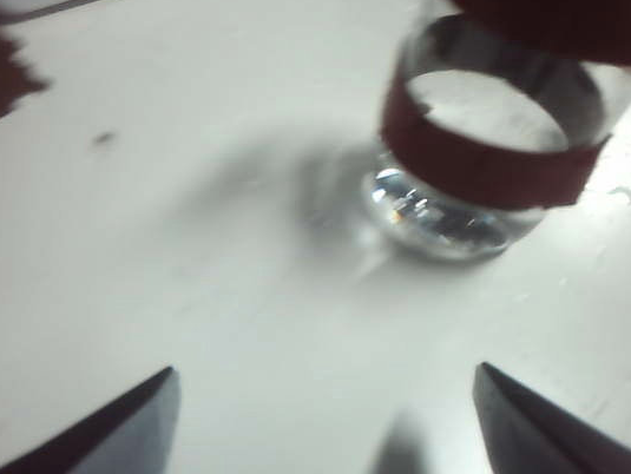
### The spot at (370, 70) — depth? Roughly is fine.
approximately 26 cm

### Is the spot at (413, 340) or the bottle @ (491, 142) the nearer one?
the bottle @ (491, 142)

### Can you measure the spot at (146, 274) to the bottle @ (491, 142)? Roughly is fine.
approximately 11 cm

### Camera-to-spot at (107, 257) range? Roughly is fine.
approximately 17 cm

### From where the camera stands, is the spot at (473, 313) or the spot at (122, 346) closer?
the spot at (122, 346)

